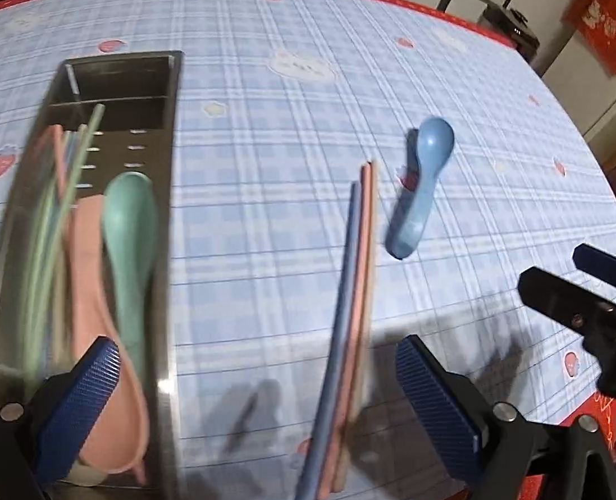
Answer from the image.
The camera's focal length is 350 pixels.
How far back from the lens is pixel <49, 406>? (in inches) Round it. 2
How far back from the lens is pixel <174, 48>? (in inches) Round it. 11
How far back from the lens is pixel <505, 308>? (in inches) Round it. 10
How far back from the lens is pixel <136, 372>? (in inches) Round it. 5
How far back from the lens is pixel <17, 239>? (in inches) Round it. 5
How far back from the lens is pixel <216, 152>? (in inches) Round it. 9
